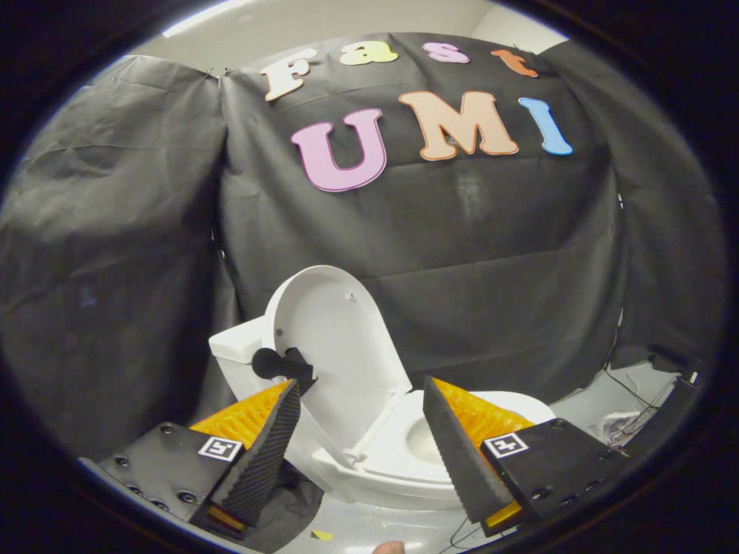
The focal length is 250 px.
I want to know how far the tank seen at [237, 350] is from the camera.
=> 12.1 inches.
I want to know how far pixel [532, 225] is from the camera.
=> 26.6 inches.
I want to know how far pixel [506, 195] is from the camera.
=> 26.2 inches.
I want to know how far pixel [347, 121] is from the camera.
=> 25.9 inches.
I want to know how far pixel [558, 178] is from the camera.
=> 24.2 inches.
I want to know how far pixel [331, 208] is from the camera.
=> 29.1 inches.
